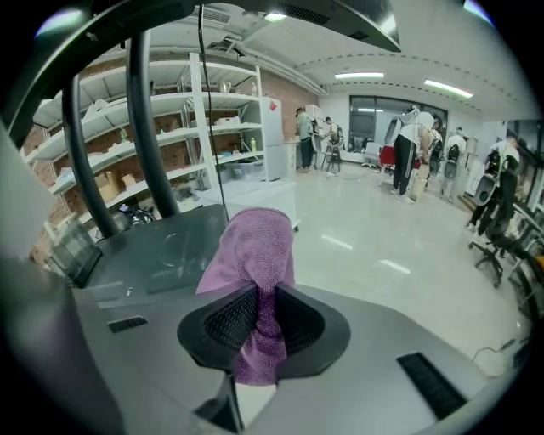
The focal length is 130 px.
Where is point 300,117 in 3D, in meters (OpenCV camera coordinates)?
(0.716, -2.322, 2.471)

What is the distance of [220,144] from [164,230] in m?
2.341

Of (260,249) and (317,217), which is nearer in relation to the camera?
(260,249)

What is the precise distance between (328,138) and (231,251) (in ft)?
14.027

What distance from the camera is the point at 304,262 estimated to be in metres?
0.858

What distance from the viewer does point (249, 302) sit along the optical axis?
0.088 meters

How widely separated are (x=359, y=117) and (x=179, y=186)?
5908 mm

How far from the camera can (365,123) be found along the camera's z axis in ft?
11.013

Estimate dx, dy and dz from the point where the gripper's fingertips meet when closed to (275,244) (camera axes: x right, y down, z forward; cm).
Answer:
(1.2, -3.1, 0.1)

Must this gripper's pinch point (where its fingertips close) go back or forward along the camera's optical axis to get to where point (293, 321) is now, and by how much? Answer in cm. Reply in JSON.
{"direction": "back", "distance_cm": 2.8}

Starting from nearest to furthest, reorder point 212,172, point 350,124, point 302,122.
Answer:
point 212,172, point 302,122, point 350,124

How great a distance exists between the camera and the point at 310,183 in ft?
7.601

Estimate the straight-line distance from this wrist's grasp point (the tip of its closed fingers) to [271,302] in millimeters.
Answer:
22

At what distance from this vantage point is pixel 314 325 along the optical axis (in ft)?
0.198

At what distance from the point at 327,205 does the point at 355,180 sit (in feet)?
4.966

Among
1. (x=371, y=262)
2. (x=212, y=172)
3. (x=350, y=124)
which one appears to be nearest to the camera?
(x=371, y=262)

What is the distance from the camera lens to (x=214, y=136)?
6.151 ft

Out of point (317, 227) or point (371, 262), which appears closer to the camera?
point (371, 262)

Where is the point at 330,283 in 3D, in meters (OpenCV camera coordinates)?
(0.375, 0.401, 0.700)

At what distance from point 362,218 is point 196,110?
2.200 metres

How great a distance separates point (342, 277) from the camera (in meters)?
0.718

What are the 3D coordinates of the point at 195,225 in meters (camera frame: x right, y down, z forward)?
(-0.136, 0.013, 0.217)

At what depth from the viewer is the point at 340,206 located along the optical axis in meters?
1.499

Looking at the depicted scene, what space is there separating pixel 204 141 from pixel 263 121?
42.54 inches

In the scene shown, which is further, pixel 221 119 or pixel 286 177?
pixel 286 177

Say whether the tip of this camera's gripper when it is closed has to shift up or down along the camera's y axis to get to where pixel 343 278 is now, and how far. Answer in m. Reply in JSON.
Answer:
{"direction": "down", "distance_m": 0.330}

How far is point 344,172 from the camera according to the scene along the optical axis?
2955mm
